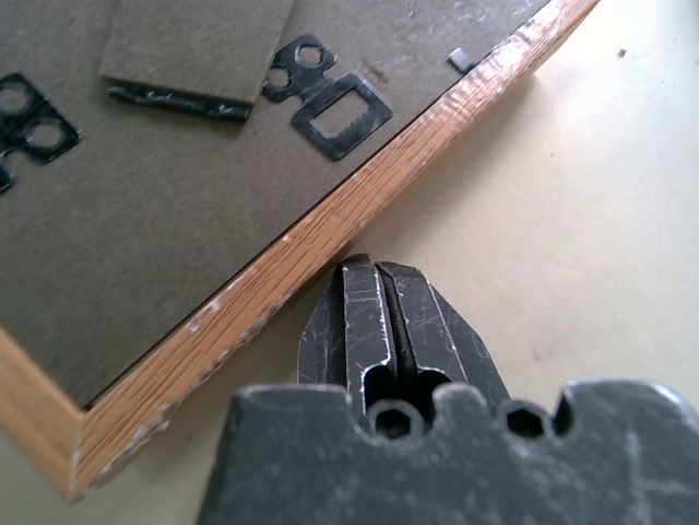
How far does pixel (193,161) lie from the point of view of this shot (cm)? Format: JSON
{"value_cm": 8.8}

Tell me the distance from the viewpoint to pixel (81,113). Answer in cm. Format: JSON
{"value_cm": 8.8}

Camera-to-pixel (346,275) range (cm)? Format: JSON
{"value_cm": 8.4}

Estimate depth: pixel (37,272). Answer in cm. Format: JSON
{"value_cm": 7.9}

Please tell me the depth of pixel (42,427) as seen from the camera. Answer in cm. Format: JSON
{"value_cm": 7.2}

